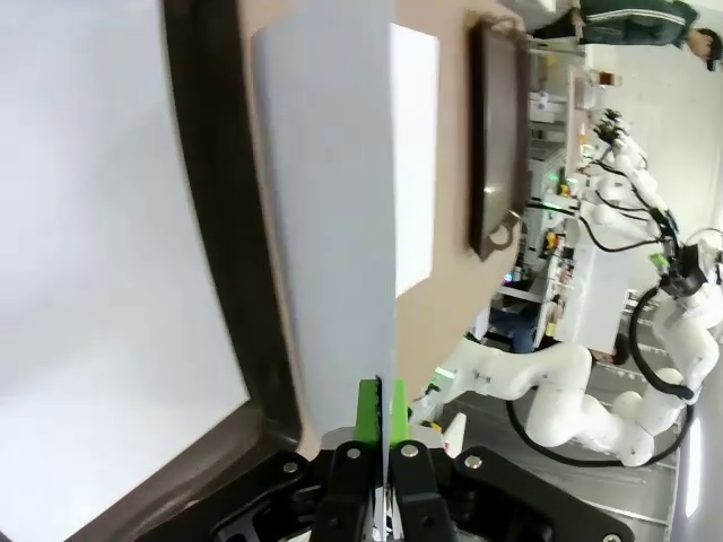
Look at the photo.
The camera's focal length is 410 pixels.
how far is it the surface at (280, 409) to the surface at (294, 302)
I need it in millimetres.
around 114 millimetres
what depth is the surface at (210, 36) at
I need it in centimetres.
around 18.7 centimetres
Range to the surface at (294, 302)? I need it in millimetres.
around 253 millimetres
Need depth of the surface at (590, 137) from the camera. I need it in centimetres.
around 236.2 centimetres
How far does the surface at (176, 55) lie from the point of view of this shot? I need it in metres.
around 0.181 metres
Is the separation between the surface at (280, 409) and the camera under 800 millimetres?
yes
